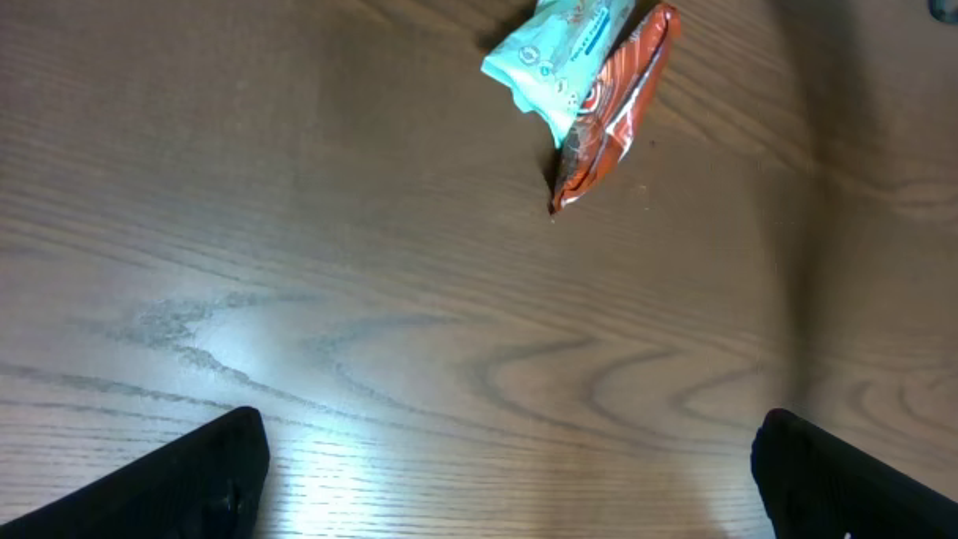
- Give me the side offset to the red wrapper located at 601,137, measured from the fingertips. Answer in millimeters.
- Right: 67 mm.
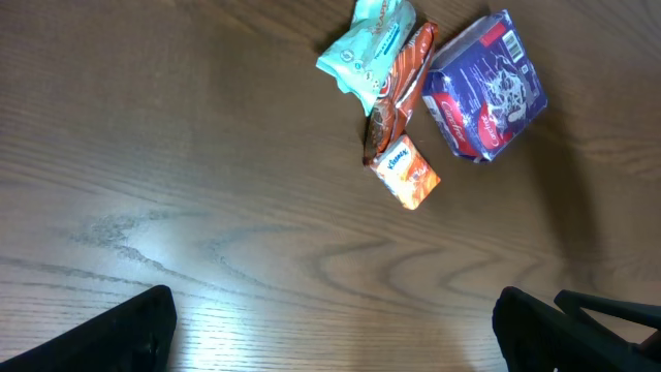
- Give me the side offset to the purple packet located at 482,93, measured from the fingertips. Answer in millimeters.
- Right: 164 mm.
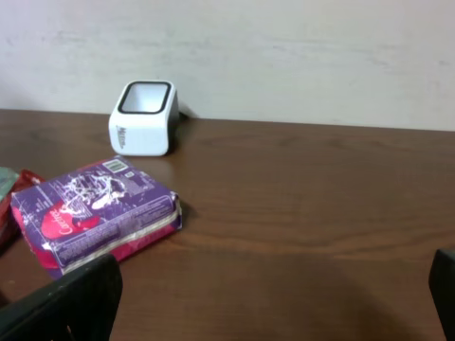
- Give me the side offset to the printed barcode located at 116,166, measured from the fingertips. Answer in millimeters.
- Left: 178 mm.
